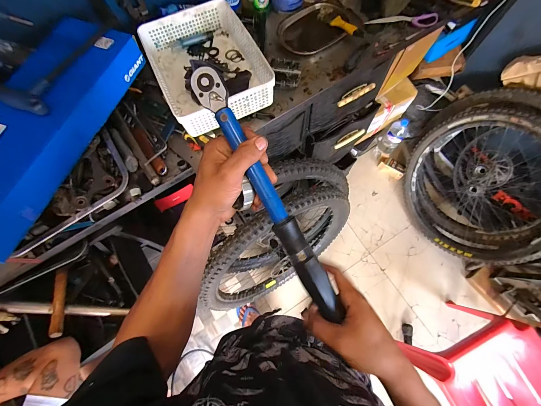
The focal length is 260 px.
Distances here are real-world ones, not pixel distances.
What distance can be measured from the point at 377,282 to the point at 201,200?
1280 mm

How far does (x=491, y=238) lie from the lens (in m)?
1.151

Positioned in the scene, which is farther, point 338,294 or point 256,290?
point 256,290

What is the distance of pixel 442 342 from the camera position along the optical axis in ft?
4.014

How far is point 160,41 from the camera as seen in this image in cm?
70.9

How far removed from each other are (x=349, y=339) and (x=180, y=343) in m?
0.221

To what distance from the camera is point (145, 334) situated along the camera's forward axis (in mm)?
328

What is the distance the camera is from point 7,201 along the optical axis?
1.445ft

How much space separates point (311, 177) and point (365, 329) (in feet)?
2.087

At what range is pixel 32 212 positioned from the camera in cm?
47.3

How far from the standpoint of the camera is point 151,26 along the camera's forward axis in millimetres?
674

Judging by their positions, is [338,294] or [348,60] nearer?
[338,294]

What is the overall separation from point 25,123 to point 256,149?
1.536ft

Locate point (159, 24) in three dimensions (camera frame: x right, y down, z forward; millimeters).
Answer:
(-281, -453, 680)

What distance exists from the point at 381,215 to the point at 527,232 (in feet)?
1.931

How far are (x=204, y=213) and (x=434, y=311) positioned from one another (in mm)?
1422

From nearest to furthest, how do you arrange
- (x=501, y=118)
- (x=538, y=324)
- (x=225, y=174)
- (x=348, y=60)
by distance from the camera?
(x=225, y=174), (x=348, y=60), (x=501, y=118), (x=538, y=324)

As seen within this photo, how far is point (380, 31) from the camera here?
2.455 ft

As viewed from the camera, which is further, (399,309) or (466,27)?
(399,309)

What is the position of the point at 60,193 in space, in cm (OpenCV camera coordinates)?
(-40.7, -1.8, 52.2)

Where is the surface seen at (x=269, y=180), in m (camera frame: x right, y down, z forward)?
(-0.001, -0.027, 0.321)

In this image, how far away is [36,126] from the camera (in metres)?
0.483

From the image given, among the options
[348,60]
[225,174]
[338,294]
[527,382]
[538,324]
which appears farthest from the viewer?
[538,324]
